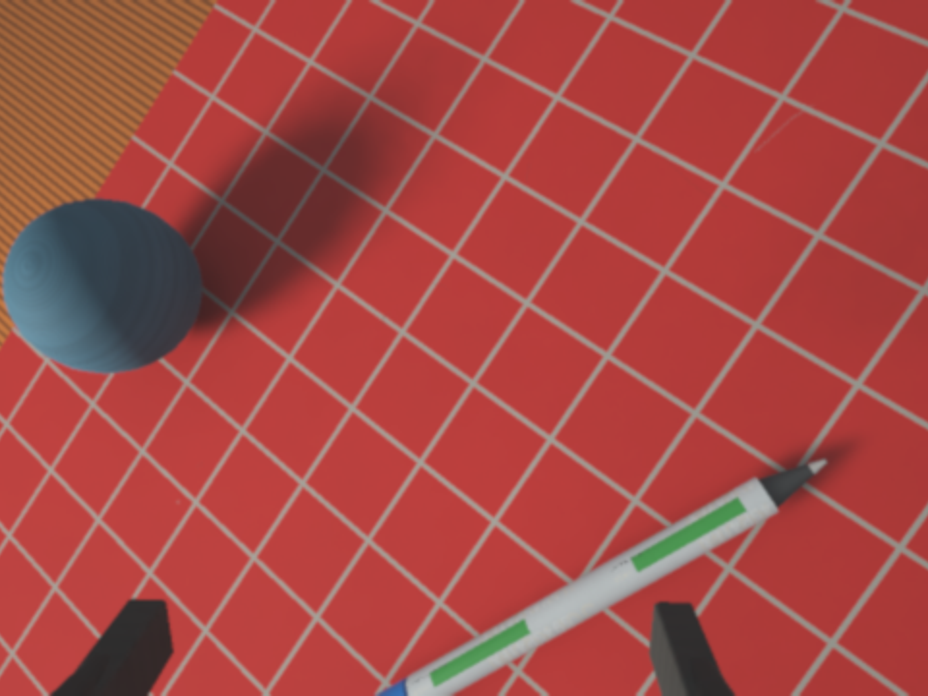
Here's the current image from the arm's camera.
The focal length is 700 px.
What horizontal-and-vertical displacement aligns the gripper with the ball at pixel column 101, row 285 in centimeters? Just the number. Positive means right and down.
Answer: [-7.4, -3.6]
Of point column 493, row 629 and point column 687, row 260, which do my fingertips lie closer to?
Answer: point column 493, row 629
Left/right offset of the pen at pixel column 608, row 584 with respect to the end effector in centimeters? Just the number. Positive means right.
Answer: 3.5
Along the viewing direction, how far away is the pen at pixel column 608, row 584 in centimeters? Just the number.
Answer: 14.2
